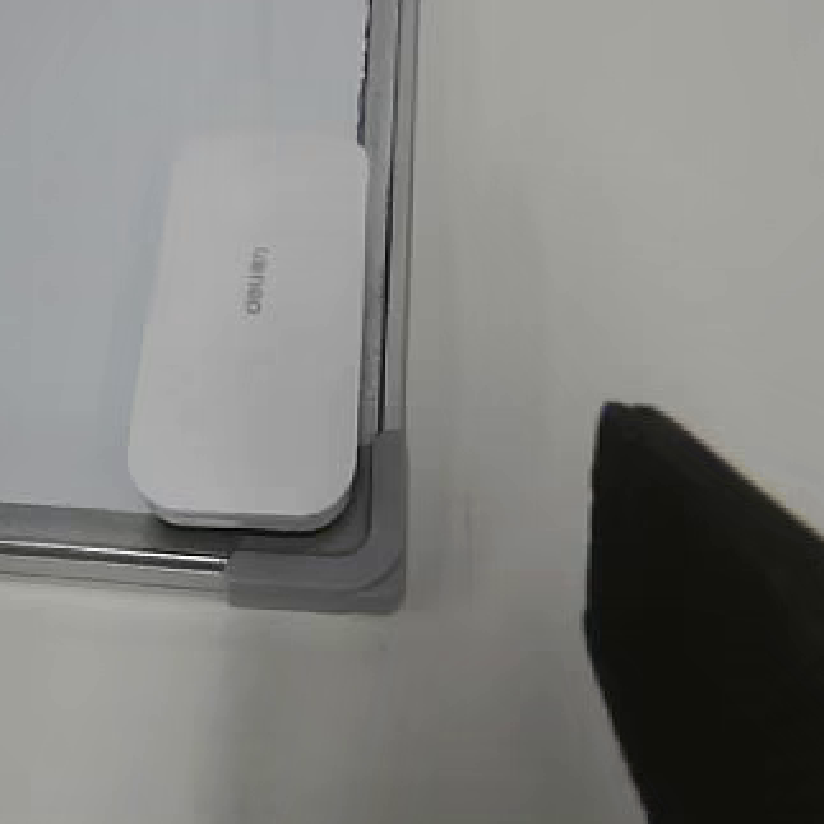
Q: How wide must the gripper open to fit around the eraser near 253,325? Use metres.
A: Probably around 0.063 m.
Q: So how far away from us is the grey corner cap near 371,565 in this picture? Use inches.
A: That's 12.7 in.
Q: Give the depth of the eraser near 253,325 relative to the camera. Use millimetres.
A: About 360 mm.
